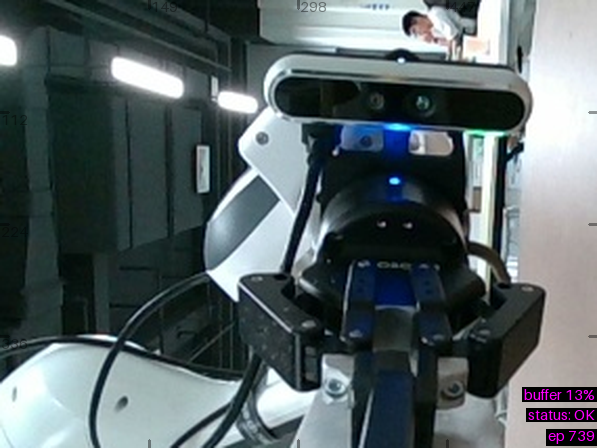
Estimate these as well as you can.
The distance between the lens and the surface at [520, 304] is 0.290m.
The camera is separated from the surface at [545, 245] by 1.051m.
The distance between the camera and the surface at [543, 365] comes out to 0.990m.
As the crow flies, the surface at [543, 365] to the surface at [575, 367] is 0.221m.
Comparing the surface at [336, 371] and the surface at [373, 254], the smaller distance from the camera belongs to the surface at [336, 371].
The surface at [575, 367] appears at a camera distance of 0.775m.
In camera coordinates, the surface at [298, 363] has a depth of 0.286m.
